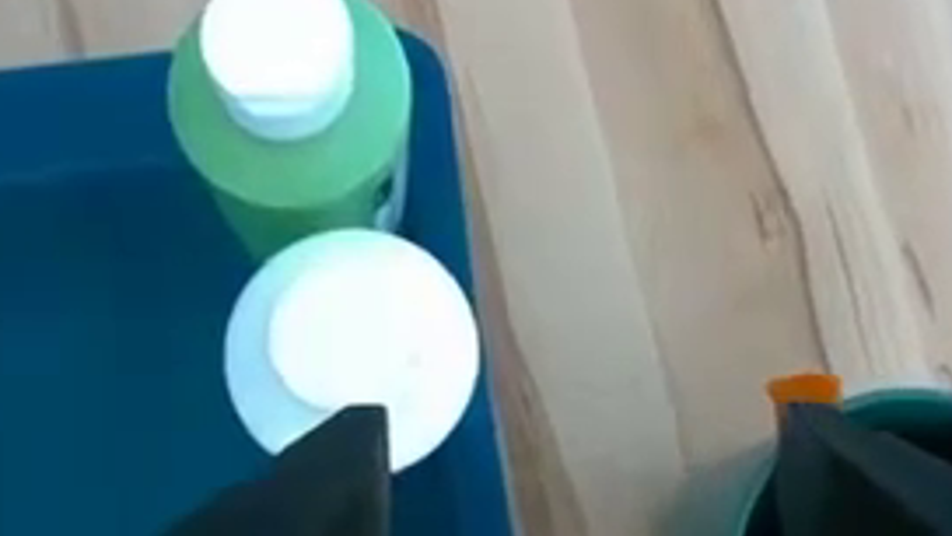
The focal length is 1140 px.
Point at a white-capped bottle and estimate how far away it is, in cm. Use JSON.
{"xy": [351, 334], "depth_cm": 19.7}
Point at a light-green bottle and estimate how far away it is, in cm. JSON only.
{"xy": [292, 106], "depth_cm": 20.7}
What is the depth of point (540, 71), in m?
0.382
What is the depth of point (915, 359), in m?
0.374
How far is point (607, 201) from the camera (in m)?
0.376
